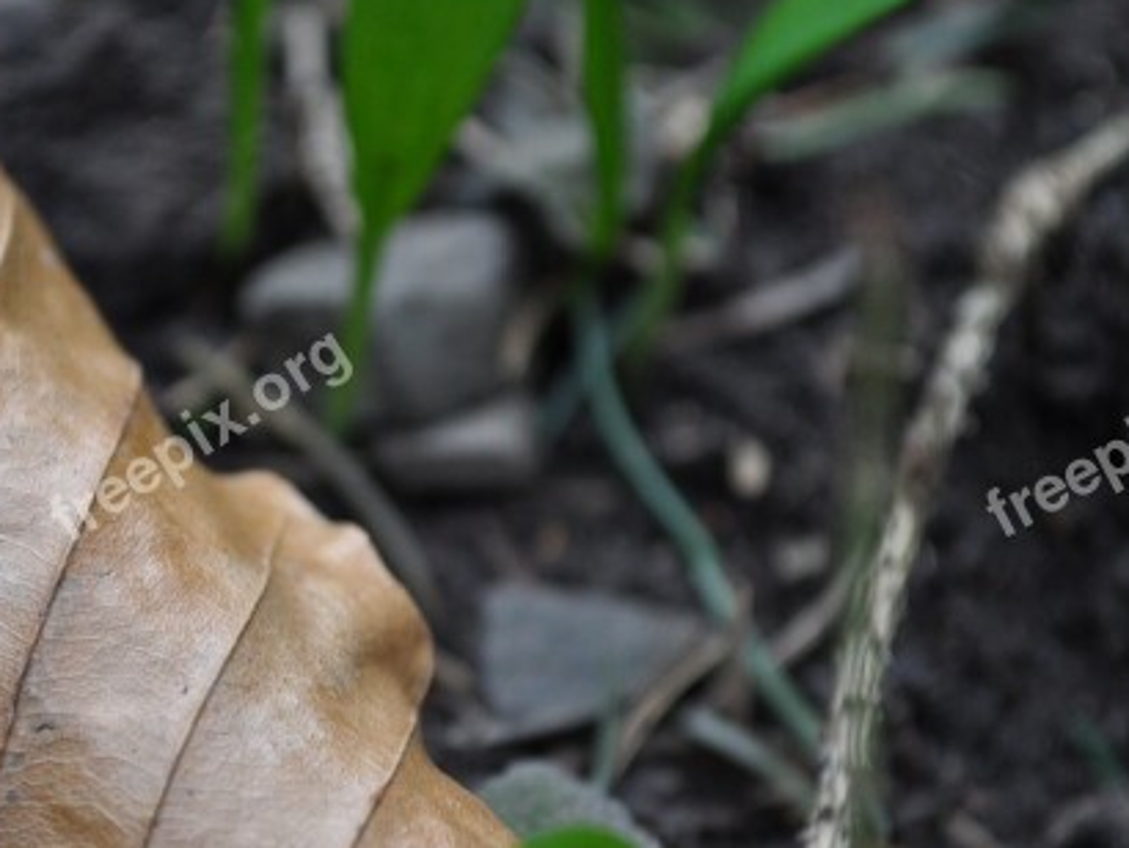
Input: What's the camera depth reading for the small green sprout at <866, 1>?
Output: It's 18.1 cm away.
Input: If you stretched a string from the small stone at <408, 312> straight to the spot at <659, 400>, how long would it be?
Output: Just about 1.9 cm.
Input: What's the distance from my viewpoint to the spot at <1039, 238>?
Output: 20.0 cm or so.
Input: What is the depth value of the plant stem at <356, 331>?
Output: The plant stem at <356, 331> sits about 19.5 cm away.
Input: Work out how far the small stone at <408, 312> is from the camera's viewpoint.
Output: 20.4 cm from the camera.
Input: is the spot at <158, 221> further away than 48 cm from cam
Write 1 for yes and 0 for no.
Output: 0
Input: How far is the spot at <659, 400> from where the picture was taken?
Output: I'd estimate 21.0 cm.
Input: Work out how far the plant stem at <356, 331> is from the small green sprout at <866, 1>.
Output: Estimated: 3.8 cm.
